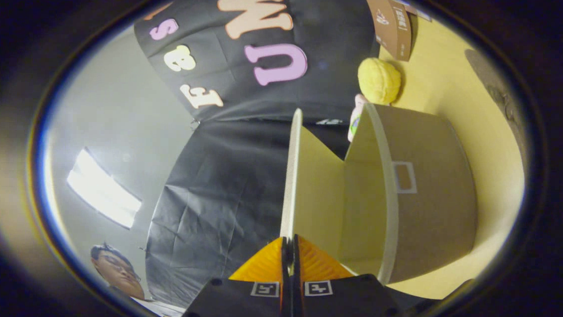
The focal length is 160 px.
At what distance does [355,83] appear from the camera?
704mm

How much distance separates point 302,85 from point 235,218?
0.866 meters

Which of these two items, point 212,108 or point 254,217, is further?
point 212,108

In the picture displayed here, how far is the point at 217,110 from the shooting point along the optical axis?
1185 mm

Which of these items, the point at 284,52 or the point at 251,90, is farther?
the point at 251,90

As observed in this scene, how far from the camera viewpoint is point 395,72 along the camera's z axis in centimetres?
27.5

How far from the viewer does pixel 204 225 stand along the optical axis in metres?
0.709

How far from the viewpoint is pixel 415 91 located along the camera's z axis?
258 mm

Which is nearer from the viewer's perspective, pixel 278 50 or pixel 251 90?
pixel 278 50

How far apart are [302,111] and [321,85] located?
263mm

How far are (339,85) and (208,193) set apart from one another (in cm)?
97.6

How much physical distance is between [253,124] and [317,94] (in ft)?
1.609

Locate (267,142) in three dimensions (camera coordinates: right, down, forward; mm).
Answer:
(-83, -113, 982)

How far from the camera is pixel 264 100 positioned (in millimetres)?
1000

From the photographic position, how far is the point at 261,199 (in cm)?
75.3

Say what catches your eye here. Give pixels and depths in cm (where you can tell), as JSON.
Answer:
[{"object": "brown carton", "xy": [391, 24]}, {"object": "storage box", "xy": [417, 196], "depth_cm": 10.3}]

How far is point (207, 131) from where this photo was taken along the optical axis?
3.935ft

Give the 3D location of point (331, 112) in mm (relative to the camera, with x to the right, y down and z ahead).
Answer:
(302, -331, 952)
